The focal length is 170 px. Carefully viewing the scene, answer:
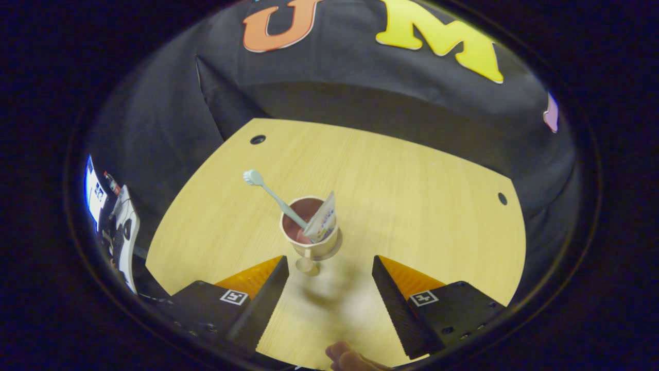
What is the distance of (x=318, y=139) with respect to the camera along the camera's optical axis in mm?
493

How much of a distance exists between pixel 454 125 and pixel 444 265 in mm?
422

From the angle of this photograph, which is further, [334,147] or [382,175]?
[334,147]

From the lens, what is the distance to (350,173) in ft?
1.333

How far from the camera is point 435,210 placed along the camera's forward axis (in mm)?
336

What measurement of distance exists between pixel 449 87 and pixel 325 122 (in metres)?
0.419

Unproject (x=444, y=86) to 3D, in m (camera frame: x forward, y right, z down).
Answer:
(0.262, 0.289, -0.297)

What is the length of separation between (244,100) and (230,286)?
2.248 ft

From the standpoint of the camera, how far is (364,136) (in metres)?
0.506

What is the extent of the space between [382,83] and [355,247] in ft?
1.474

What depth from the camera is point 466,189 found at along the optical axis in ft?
1.222

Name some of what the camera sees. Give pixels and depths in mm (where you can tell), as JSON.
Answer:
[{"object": "toothpaste", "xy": [322, 221]}, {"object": "desk", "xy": [422, 206], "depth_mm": 345}, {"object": "black cloth wall", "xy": [360, 98], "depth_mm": 396}, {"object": "toothbrush", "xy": [273, 196]}]

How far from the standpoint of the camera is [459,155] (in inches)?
17.04

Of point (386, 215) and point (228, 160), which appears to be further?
point (228, 160)

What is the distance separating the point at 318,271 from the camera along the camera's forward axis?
0.255 metres

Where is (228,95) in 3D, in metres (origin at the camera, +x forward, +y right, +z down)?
(0.475, -0.424, -0.441)

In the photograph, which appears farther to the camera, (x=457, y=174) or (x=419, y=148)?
(x=419, y=148)

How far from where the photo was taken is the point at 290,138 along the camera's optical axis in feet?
1.636
